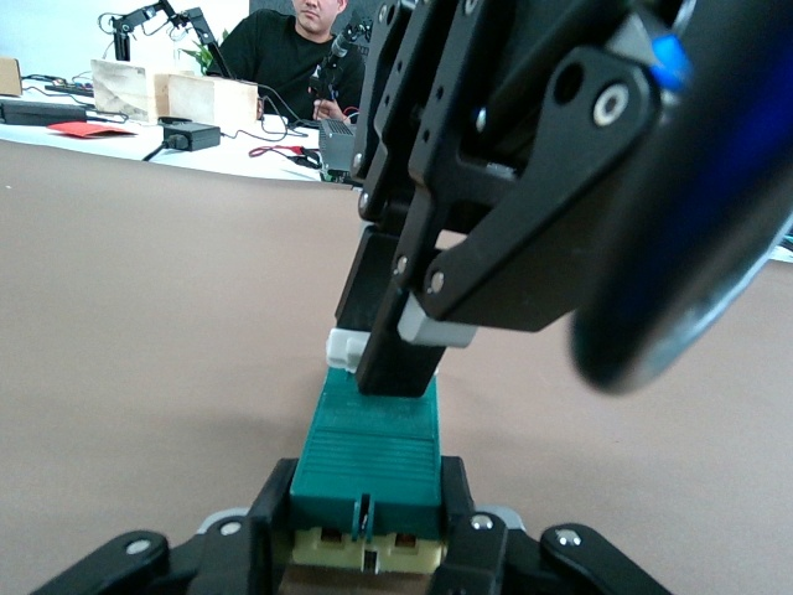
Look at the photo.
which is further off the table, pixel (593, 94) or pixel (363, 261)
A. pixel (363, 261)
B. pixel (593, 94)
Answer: B. pixel (593, 94)
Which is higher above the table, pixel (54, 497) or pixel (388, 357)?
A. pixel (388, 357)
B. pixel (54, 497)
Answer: A. pixel (388, 357)
